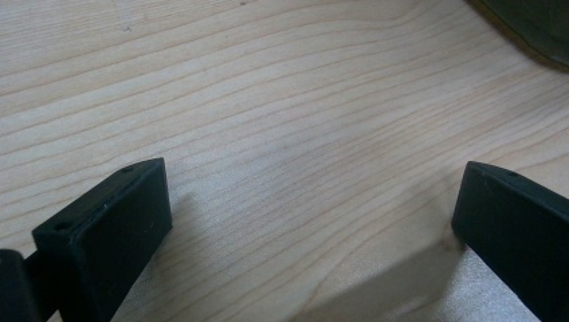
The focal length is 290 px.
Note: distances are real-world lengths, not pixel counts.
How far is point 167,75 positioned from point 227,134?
4.0 centimetres

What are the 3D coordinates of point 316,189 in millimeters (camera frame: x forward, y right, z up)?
(105, 11, -10)

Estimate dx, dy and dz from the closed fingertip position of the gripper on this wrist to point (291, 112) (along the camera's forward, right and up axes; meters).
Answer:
(0.004, -0.007, 0.027)

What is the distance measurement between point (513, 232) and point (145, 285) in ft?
0.338

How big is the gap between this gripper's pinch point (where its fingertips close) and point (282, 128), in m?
0.023

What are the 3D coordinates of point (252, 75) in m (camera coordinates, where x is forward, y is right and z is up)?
(0.124, -0.013, 0.036)

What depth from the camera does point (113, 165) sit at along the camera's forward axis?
0.108 metres

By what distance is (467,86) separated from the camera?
0.123 metres

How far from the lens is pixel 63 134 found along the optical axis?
11.3 centimetres

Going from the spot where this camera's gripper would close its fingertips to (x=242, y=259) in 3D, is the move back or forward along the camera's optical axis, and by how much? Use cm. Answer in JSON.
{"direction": "back", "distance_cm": 1.8}

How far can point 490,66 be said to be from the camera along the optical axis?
0.126 metres

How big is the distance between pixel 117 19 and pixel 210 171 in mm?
93

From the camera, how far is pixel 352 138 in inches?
4.44

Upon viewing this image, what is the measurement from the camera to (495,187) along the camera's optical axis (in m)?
0.072

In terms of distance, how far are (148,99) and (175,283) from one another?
0.239ft

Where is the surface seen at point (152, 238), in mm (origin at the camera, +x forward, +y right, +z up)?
(77, -35, -21)

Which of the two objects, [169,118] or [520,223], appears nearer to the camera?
[520,223]

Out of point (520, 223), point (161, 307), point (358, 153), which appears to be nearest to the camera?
point (520, 223)

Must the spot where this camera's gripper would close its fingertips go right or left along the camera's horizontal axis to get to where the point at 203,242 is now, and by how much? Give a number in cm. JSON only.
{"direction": "left", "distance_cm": 3.7}

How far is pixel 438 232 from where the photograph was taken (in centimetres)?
10.0

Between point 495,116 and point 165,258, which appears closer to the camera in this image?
point 165,258

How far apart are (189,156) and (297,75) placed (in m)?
0.055

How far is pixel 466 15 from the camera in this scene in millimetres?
139

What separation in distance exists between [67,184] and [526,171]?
171 millimetres

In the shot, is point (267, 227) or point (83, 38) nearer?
point (267, 227)

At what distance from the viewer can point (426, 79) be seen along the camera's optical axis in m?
0.124

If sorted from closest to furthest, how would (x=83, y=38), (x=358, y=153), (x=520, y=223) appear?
(x=520, y=223) → (x=358, y=153) → (x=83, y=38)
